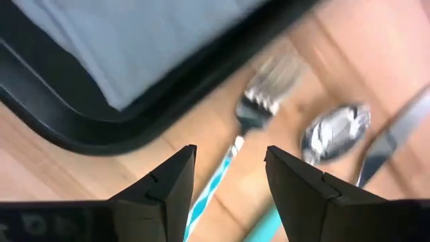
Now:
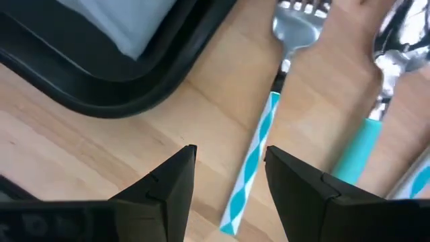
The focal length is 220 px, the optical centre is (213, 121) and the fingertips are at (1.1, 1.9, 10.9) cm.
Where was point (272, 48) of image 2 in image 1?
[232, 125]
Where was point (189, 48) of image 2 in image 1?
[176, 106]
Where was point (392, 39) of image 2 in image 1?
[313, 140]
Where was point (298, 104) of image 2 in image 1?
[245, 168]
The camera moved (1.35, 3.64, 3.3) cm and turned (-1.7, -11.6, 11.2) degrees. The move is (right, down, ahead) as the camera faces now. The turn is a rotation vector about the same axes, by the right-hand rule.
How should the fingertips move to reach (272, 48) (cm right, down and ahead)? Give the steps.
In image 1: (232, 125)
Lens distortion: small
Corrected for the turn = (232, 125) rotated by (1.7, 11.6, -11.2) degrees = (278, 110)
Disparity in y = 110 − 48 = 62 px
Pixels from centre = 110 − 121 = -11 px
Depth = (focal length × move down − pixels from centre × move ahead) / disparity = (220 × 3.64 − (-11) × 3.3) / 62 = (800.8 − (-36.3)) / 62 = 837.1 / 62 = 13.5 cm
Right of the camera = (x − centre x) × depth / focal length = (272 − 213) × 13.5 / 220 = 3.6 cm
Down from the camera = (y − centre y) × depth / focal length = (48 − 121) × 13.5 / 220 = -4.5 cm
Offset = (right, down, depth) − fingertips = (3.6, -4.5, 13.5) − (1.1, 1.9, 10.9) = (2.5, -6.4, 2.6) cm
Between the fingers? no
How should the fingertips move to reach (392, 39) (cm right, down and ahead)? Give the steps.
In image 1: (313, 140)
Lens distortion: small
Corrected for the turn = (313, 140) rotated by (1.7, 11.6, -11.2) degrees = (374, 108)
Disparity in y = 108 − 39 = 69 px
Pixels from centre = 108 − 121 = -13 px
Depth = (focal length × move down − pixels from centre × move ahead) / disparity = (220 × 3.64 − (-13) × 3.3) / 69 = (800.8 − (-42.9)) / 69 = 843.7 / 69 = 12.2 cm
Right of the camera ≈ 10.1 cm
Down from the camera ≈ -4.6 cm
Offset = (right, down, depth) − fingertips = (10.1, -4.6, 12.2) − (1.1, 1.9, 10.9) = (9.0, -6.5, 1.3) cm
Between the fingers? no
